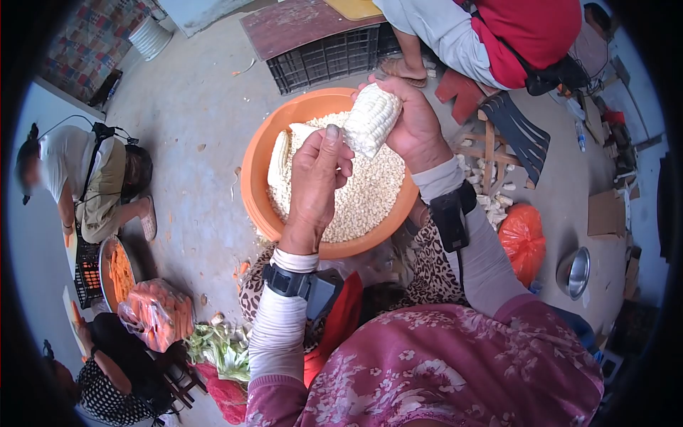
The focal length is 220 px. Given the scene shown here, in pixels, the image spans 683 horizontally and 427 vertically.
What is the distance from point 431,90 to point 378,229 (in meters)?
0.679

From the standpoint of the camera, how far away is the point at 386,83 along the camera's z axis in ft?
0.705

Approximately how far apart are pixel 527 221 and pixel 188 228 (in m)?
1.405

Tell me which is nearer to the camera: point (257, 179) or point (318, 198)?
point (318, 198)

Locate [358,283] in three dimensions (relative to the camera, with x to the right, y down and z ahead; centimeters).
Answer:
(4.4, 20.5, 57.3)

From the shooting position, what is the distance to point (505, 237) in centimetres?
67.8

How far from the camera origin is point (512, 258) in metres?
0.645

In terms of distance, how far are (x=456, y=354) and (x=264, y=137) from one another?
677 mm

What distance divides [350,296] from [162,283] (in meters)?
0.825

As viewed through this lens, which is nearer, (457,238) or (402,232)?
(457,238)

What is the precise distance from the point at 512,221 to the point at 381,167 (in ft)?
1.894

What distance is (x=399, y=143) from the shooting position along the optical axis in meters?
0.249

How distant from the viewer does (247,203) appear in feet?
1.821

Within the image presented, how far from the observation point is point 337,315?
39.4 centimetres

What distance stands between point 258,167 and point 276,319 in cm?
47.0

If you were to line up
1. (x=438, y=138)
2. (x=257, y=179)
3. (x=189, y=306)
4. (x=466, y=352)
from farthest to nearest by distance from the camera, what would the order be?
(x=189, y=306) → (x=257, y=179) → (x=438, y=138) → (x=466, y=352)

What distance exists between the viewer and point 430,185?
25.0 centimetres

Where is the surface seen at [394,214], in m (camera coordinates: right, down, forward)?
(0.147, 0.019, 0.603)

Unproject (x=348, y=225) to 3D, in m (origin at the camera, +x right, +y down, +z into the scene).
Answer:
(0.018, 0.051, 0.650)

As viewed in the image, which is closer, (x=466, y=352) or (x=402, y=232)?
(x=466, y=352)

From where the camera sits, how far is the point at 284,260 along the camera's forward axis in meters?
0.241

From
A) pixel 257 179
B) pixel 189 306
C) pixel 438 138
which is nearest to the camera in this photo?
pixel 438 138

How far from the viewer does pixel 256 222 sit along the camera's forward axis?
0.542 m
